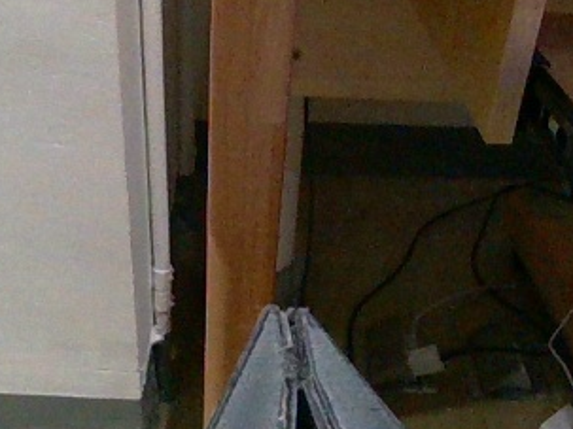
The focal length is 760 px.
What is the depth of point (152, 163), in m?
0.815
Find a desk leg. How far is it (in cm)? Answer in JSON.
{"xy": [250, 10], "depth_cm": 33.4}
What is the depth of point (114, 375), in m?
0.890
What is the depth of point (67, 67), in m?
0.691
